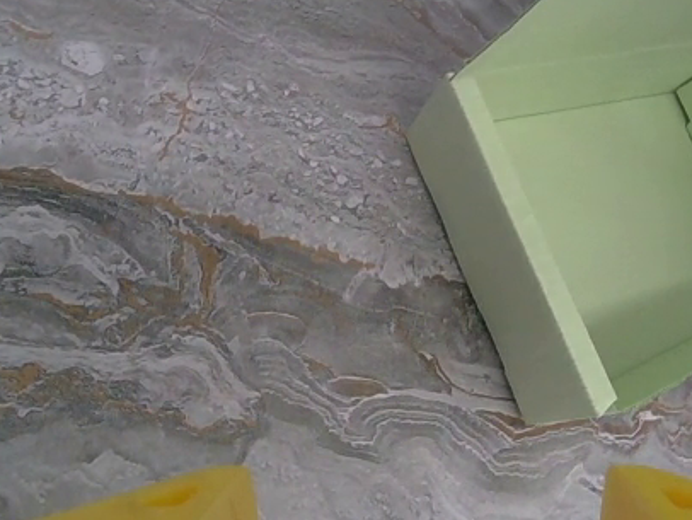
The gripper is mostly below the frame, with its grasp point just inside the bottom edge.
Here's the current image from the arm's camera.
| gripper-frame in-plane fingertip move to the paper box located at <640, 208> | 3.3 inches to the right; 1.1 inches down |
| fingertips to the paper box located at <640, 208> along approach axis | 7.0 inches |
